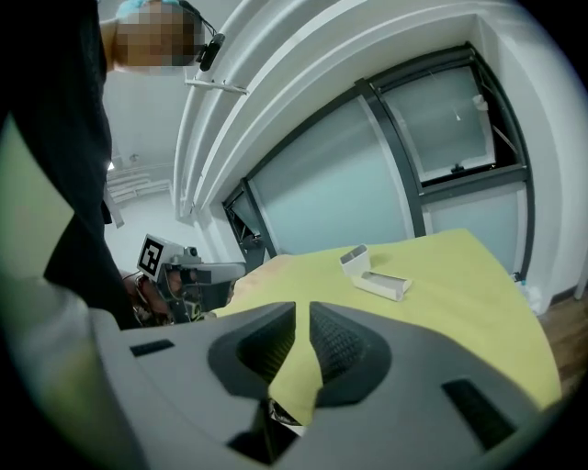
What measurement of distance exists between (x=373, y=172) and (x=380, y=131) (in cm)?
29.8

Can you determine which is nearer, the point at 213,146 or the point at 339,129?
the point at 339,129

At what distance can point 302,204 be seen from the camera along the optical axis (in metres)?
1.392

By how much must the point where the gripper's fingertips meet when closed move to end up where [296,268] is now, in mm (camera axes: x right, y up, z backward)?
(-1, -167, -724)

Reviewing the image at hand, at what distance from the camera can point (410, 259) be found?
1.450ft

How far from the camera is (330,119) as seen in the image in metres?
0.922

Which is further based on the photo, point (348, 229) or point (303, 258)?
point (348, 229)

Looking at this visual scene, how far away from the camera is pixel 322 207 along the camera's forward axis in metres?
1.265

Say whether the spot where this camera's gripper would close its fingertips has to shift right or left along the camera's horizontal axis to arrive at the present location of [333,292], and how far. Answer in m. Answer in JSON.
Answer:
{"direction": "right", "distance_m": 0.135}

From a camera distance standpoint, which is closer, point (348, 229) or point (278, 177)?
point (348, 229)

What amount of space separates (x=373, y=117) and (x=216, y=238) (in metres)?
2.802

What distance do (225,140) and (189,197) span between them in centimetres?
136.6

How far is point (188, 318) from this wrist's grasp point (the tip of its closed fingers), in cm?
20.6

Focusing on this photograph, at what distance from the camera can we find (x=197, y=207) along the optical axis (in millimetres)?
2509

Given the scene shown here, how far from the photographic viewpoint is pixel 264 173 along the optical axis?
1584mm

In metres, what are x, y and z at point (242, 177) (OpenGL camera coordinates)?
(-0.757, 0.751, -1.736)

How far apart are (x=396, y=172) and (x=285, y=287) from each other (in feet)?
3.349

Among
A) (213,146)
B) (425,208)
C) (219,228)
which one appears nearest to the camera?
(425,208)

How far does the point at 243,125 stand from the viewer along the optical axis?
1.011 m

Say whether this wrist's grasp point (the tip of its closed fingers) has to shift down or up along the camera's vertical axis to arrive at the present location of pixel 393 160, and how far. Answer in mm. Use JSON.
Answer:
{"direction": "up", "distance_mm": 552}

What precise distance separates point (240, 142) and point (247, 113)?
1.070 feet

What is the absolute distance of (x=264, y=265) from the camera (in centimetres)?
114.3

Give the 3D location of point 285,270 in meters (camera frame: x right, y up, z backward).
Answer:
(-0.080, -0.244, -0.871)

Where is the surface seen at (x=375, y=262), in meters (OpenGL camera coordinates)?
(0.334, -0.127, -0.544)

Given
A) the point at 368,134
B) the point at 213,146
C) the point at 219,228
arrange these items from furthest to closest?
the point at 219,228, the point at 213,146, the point at 368,134

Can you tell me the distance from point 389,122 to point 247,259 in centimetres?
192.5

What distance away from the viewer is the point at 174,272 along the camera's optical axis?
0.568 ft
